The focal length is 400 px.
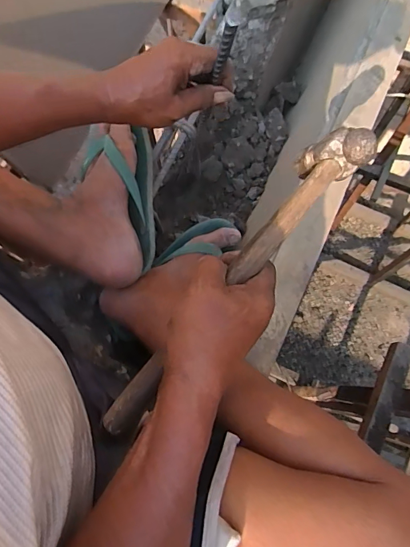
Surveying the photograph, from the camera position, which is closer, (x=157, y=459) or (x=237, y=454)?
(x=157, y=459)

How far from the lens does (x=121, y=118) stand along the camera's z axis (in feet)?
1.315

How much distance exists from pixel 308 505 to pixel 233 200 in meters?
0.550

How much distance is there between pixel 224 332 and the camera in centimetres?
28.4

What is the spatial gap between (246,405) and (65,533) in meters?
0.186

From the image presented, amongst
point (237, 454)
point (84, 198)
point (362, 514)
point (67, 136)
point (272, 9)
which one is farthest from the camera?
point (67, 136)

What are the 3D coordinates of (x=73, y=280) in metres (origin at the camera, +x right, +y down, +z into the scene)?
(-0.180, 0.010, 0.548)

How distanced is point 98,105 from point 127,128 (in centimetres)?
15.4

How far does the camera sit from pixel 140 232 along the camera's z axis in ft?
1.804

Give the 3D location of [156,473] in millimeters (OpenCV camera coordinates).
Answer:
(-31, 130, 260)

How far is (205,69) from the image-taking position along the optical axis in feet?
1.303

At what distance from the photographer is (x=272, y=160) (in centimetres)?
74.6

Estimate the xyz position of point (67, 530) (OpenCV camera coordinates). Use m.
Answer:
(-0.098, 0.183, 0.284)

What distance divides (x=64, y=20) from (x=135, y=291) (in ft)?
2.343

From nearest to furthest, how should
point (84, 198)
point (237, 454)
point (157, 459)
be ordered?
point (157, 459) → point (237, 454) → point (84, 198)

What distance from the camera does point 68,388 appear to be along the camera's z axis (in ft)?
1.028

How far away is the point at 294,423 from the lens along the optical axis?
36.3 cm

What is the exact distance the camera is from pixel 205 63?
0.392m

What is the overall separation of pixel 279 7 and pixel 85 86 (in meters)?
0.483

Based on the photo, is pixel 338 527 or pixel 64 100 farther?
pixel 64 100

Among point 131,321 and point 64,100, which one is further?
point 131,321

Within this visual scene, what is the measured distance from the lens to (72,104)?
0.373 meters

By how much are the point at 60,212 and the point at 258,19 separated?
49.0 cm
